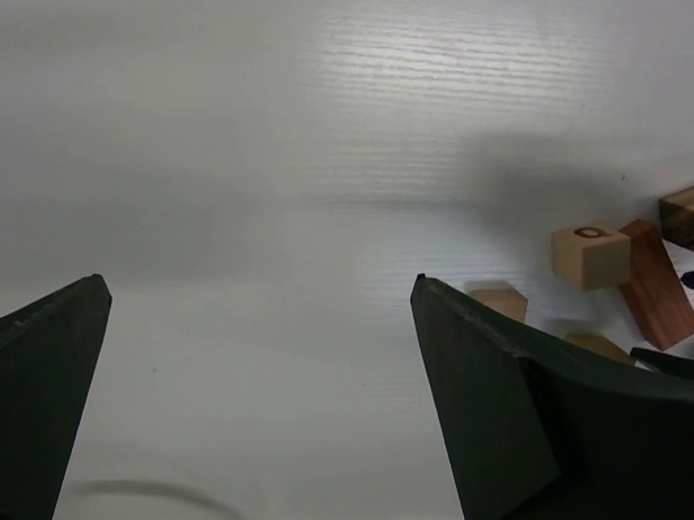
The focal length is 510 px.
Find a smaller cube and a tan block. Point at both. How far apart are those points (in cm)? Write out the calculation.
Smaller cube: at (591, 254), depth ≈ 29.3 cm
Tan block: at (506, 301), depth ≈ 31.7 cm
Difference across the image ≈ 5.0 cm
Depth difference = 31.7 − 29.3 = 2.4 cm
Distance = √(difference across the image² + depth difference²) = √(5.0² + 2.4²) = 5.5 cm
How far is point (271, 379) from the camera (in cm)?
33.5
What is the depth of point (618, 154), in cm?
30.6
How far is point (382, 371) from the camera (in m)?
0.339
